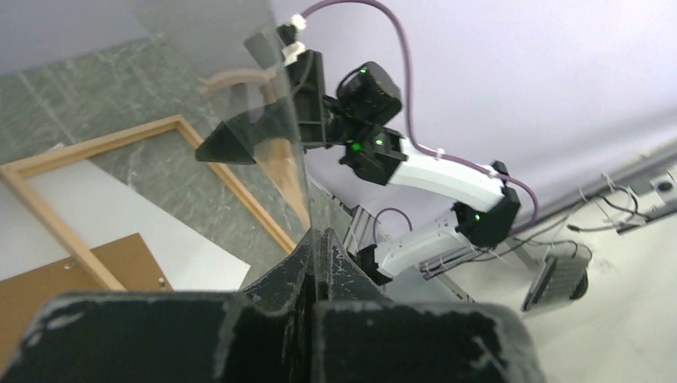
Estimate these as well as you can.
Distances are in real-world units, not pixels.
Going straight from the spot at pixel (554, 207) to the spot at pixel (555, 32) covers 41.1 centimetres.
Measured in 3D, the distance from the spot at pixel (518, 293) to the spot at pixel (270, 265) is 82.0 centimetres.
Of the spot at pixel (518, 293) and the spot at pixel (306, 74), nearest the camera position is the spot at pixel (306, 74).
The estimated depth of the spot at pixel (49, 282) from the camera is 47.5 centimetres.
